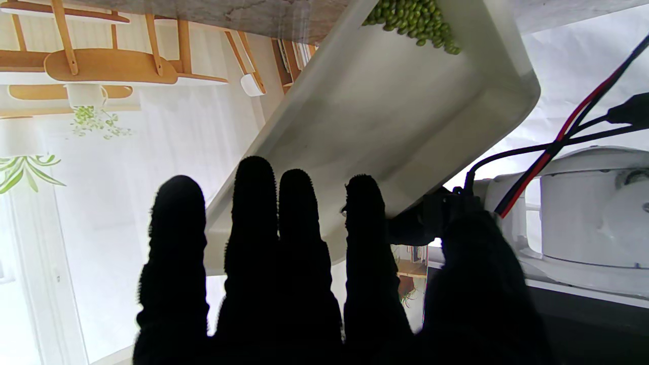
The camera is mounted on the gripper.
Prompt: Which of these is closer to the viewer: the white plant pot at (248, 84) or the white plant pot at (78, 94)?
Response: white plant pot at (78, 94)

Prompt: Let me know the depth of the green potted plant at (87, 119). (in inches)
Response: 16.2

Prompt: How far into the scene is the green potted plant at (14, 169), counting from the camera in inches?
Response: 14.2

